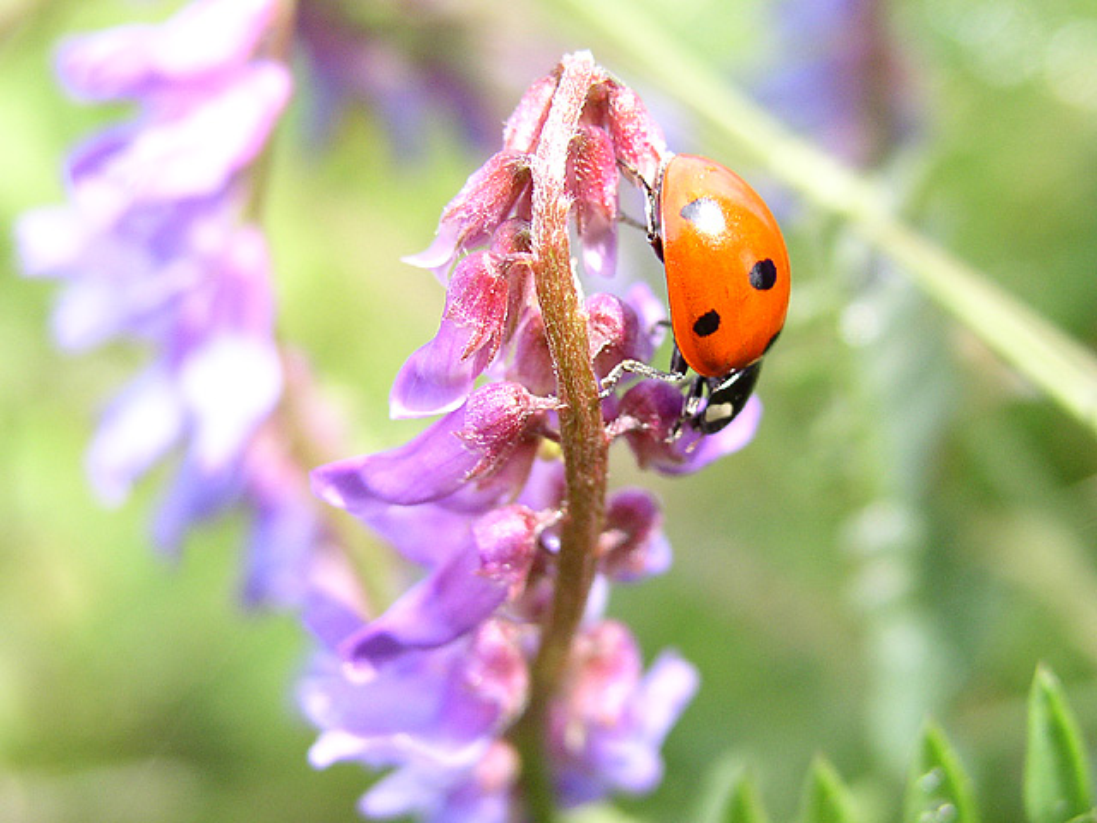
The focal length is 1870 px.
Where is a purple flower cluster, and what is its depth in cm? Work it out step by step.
Pixel: (508, 508)
Endpoints: (461, 816), (580, 55)
Span in pixels = sqrt((580 - 461)^2 + (816 - 55)^2) = 770 px
Physical span ≈ 2.0 cm
Distance = focal length * physical span / span in pixels = 1870 * 2.0 / 770 = 4.9 cm
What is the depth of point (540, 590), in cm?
5.1
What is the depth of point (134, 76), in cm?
6.7
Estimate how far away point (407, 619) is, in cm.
4.8
